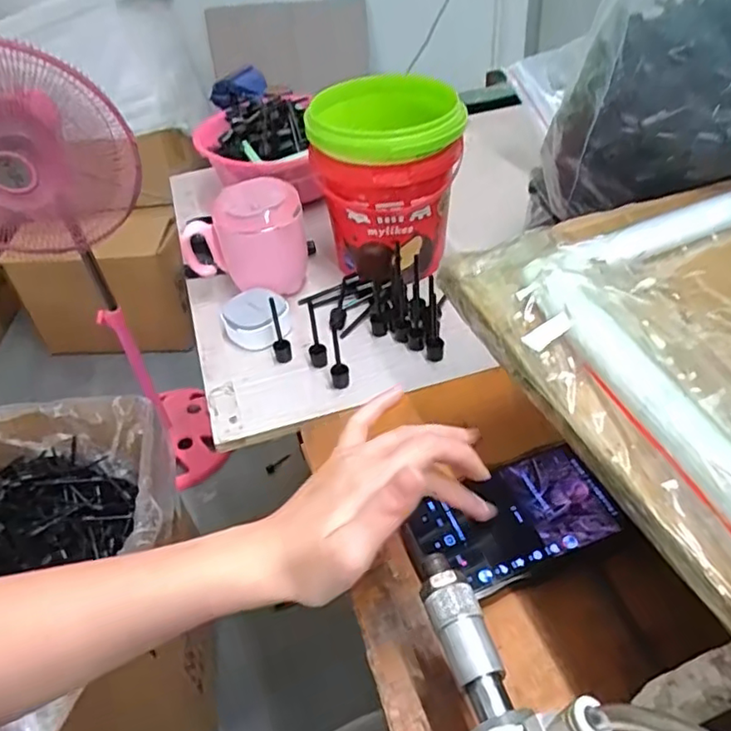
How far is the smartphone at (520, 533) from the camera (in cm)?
38.5
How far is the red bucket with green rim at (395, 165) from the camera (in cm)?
56.9
